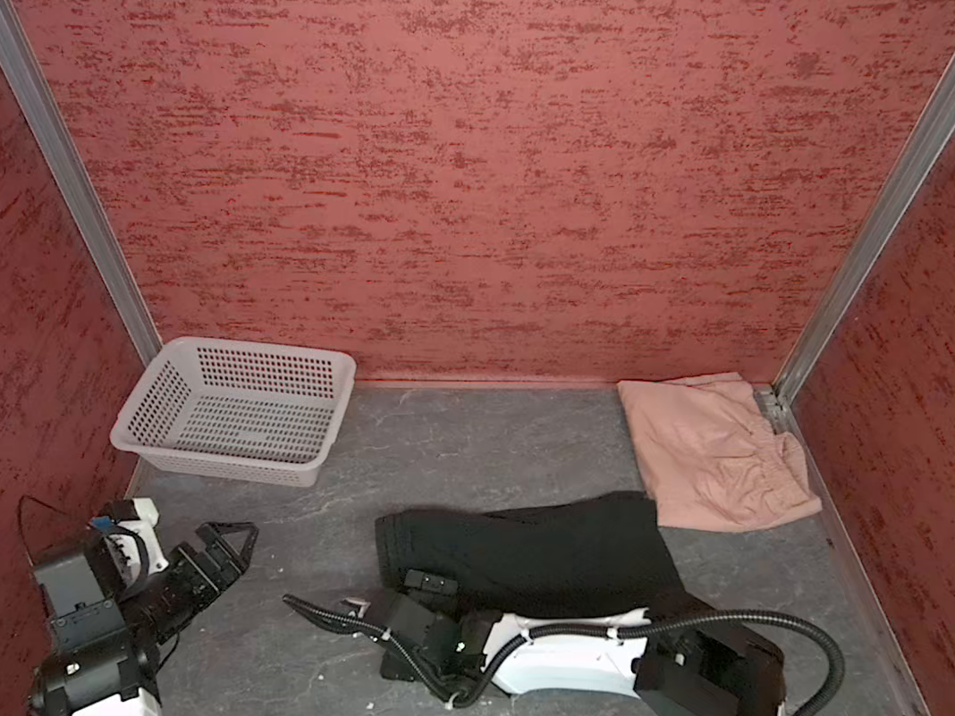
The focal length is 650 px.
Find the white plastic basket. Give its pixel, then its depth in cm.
(261, 411), 118.8 cm
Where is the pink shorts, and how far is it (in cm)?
(710, 459), 110.2 cm
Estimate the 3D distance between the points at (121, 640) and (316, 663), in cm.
41.9
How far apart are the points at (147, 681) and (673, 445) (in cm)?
88.7
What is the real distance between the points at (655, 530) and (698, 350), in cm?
38.3
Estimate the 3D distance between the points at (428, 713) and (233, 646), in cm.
28.9
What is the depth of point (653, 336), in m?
1.177
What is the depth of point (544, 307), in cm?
113.1
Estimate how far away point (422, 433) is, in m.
1.158
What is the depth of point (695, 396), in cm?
116.7
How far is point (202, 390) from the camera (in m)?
1.208
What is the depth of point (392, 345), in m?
1.183
